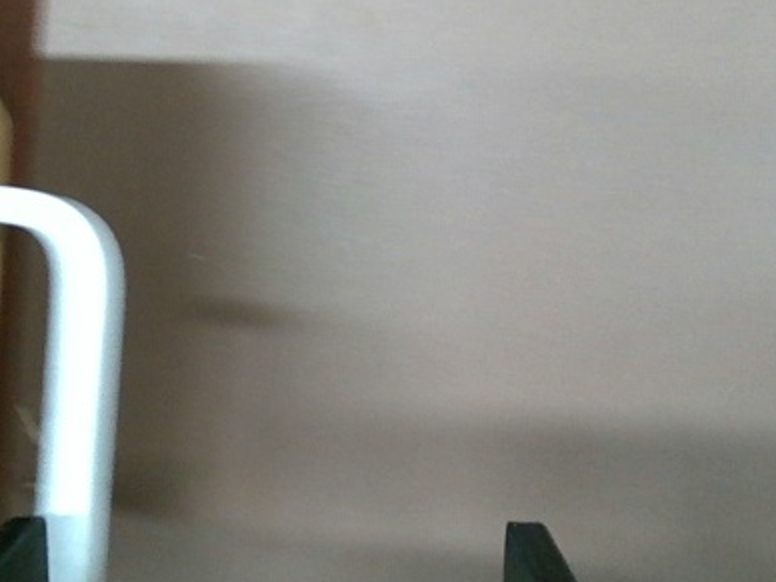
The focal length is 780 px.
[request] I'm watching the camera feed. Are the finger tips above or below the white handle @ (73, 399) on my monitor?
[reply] below
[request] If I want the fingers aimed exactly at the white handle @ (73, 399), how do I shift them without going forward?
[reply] 39 mm to the left / 34 mm up
